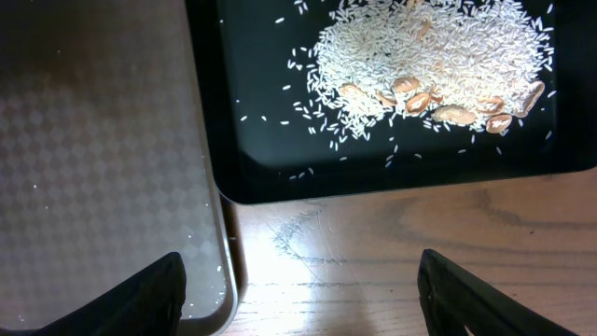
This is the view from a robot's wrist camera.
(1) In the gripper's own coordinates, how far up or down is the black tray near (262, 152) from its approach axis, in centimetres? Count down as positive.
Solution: 2.4
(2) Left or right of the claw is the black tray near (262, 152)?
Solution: left
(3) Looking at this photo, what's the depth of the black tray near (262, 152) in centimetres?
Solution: 25.6
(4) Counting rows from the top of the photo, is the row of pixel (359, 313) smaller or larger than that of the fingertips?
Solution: larger
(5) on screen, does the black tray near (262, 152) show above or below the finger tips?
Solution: above
